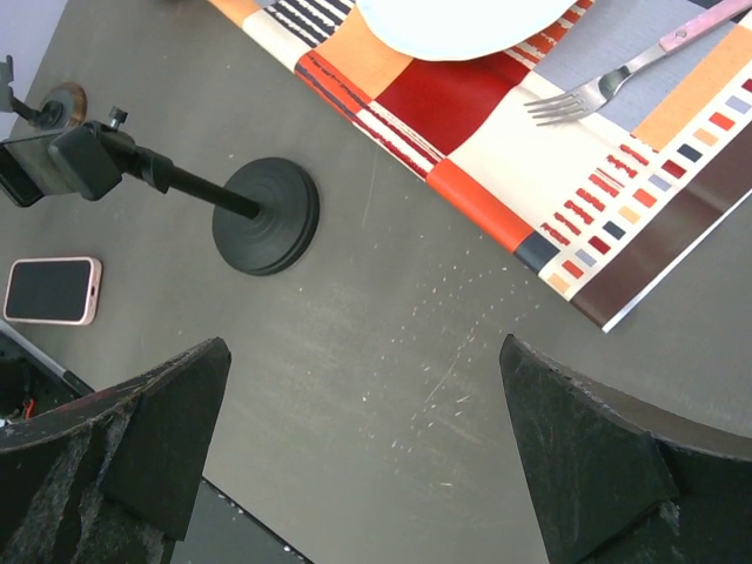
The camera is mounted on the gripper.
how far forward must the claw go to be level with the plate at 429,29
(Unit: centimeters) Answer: 31.7 cm
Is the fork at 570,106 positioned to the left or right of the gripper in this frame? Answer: right
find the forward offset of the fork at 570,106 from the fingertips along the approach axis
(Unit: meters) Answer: 0.241 m
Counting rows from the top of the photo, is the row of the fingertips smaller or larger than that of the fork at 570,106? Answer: larger
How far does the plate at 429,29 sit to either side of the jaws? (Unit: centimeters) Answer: 4.8 cm right
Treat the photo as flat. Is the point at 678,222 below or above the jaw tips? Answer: above
